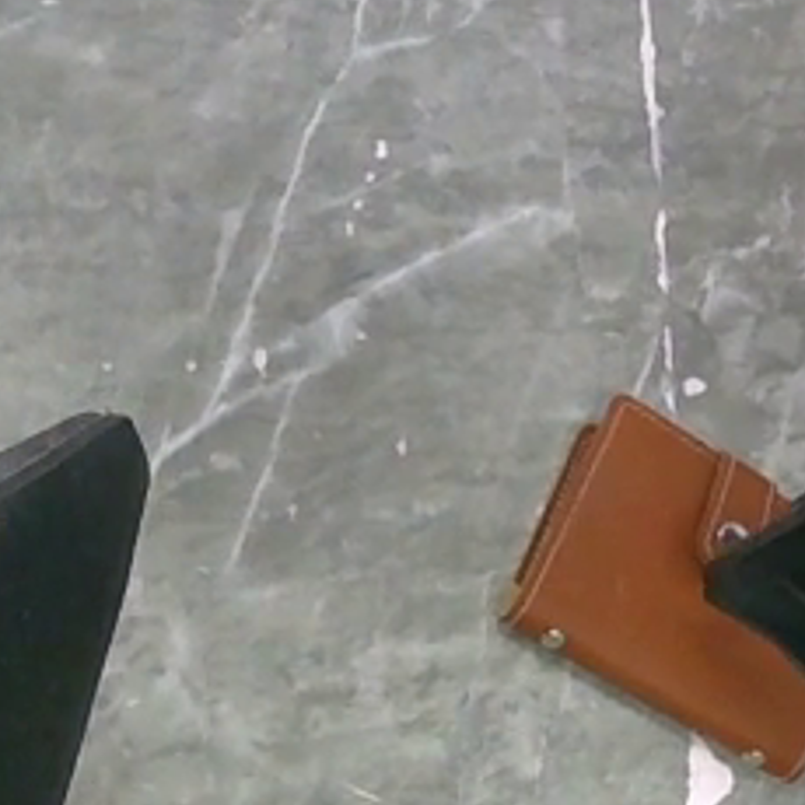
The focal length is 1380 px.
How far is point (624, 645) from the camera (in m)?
0.400
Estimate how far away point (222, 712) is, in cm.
36.1
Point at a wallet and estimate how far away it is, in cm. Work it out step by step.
Pixel: (610, 586)
Edge pixels: (638, 697), (761, 478)
Size in the image = √((761 - 638)² + (697 - 478)²) = 251 px
Actual size ≈ 7.9 cm
Distance = focal length · actual size / size in the image = 1380 · 7.9 / 251 = 43.4 cm
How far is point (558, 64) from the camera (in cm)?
48.2
